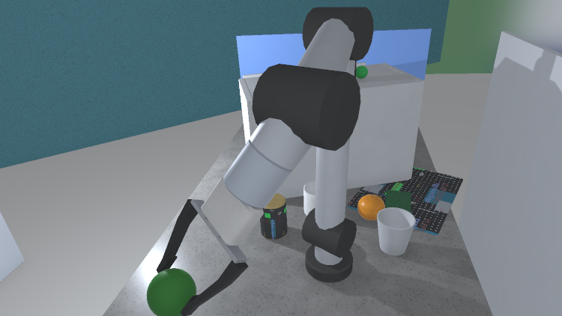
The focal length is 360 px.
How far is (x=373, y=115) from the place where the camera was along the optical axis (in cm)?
107.7

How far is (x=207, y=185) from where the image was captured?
1.25 m

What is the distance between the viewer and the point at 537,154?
1.14m

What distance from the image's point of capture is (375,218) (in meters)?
1.00

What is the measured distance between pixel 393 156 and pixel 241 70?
881 millimetres

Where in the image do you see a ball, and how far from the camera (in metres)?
[170,293], 0.461 metres

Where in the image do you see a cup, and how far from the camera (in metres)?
(395,237), 0.858 metres

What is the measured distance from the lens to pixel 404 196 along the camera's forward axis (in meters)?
1.08

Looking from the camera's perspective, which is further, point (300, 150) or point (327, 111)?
point (300, 150)

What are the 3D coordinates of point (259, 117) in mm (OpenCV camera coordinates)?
(-25, -48, 417)

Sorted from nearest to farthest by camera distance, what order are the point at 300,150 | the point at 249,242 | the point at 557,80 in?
the point at 300,150, the point at 249,242, the point at 557,80

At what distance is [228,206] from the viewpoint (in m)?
0.44

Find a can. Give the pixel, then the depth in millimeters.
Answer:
(274, 219), 934 millimeters

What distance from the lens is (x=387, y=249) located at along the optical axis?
892 mm

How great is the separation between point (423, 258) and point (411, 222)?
0.300ft

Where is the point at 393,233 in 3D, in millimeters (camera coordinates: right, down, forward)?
(266, 179, 853)

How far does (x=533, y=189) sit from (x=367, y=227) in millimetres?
591

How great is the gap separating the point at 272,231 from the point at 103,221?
1.91 metres

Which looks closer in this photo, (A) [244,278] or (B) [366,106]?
(A) [244,278]

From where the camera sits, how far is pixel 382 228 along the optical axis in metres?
0.87
